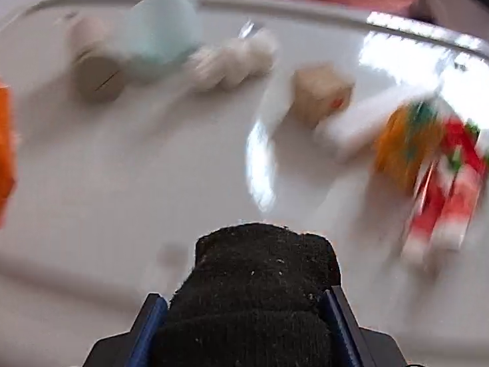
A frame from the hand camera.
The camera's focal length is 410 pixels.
After rotating the image 180 degrees, is the red-and-orange packet at column 442, row 173 on the left or right of the balled black sock at column 252, row 353?
Answer:
Left
Would a student be correct in claiming the camera is closer to the balled black sock at column 252, row 353 than to the red-and-orange packet at column 442, row 173?
Answer:
Yes
Pushing the cardboard tube at column 96, row 66 from its left side in the image, would it travel toward the middle or the edge of the photo?
Answer:
The middle
Relative to the cardboard tube at column 96, row 66, is steering to the left a move toward or away from it?
Answer:
Toward
If x increases rightward in the image, is the image x of the balled black sock at column 252, row 353 minus the image x of the pale green cup at column 162, row 40 positive or negative?
Answer:
Positive
Which side of the photo, bottom or top, should a crop start from so that the pale green cup at column 162, row 40 disappears before the balled black sock at column 252, row 353?
Answer:
Top
